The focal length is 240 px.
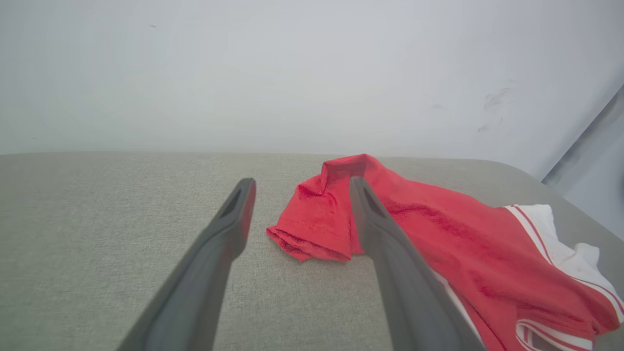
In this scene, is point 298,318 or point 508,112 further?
point 508,112

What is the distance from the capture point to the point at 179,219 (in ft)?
0.866

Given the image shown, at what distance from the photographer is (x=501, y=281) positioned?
8.23 inches

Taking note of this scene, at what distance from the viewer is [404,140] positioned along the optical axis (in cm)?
66.6

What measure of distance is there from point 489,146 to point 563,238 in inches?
18.99

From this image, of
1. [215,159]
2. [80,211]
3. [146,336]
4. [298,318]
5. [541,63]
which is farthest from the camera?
[541,63]

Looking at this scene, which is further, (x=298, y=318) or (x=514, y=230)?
(x=514, y=230)

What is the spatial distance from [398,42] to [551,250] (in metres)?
0.450

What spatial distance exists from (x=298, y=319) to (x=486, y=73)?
0.720 metres

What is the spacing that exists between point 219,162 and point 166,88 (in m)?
0.214

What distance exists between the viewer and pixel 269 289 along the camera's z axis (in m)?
0.214

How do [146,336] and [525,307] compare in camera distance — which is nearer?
[146,336]

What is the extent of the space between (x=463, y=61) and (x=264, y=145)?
523 mm

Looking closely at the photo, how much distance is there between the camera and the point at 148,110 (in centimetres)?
47.5

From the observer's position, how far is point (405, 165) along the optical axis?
0.457 m

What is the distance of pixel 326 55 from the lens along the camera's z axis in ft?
1.613

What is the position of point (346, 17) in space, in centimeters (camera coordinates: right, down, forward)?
(7.4, -29.3, 45.9)

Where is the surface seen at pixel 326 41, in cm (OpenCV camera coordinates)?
(3.6, -25.3, 47.5)

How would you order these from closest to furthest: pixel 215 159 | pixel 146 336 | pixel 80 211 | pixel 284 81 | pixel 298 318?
pixel 146 336, pixel 298 318, pixel 80 211, pixel 215 159, pixel 284 81

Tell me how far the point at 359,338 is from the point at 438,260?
10.1cm

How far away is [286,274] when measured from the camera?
0.750 ft

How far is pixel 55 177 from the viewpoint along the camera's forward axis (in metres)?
0.291

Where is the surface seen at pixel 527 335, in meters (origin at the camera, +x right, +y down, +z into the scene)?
(0.197, 0.151, 0.200)
